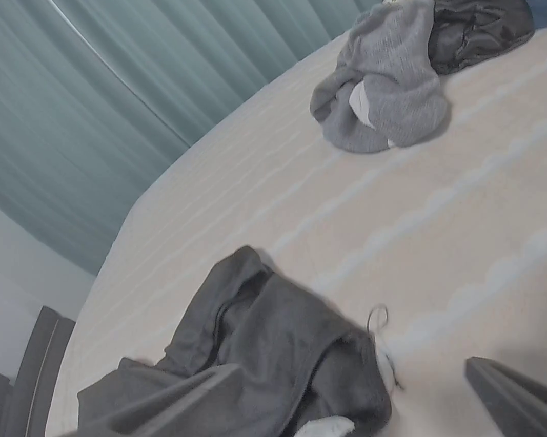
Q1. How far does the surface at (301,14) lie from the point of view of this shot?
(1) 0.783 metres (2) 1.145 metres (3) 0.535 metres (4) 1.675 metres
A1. (2) 1.145 metres

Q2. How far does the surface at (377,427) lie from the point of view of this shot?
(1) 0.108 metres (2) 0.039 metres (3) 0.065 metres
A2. (1) 0.108 metres

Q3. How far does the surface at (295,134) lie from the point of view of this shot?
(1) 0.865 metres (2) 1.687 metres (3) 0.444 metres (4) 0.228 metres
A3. (3) 0.444 metres

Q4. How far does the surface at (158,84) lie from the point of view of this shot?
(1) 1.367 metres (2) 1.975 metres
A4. (1) 1.367 metres

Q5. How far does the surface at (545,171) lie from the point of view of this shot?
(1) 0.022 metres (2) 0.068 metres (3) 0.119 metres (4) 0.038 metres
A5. (3) 0.119 metres

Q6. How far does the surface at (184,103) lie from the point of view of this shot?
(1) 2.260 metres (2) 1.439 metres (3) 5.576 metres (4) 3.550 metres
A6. (2) 1.439 metres

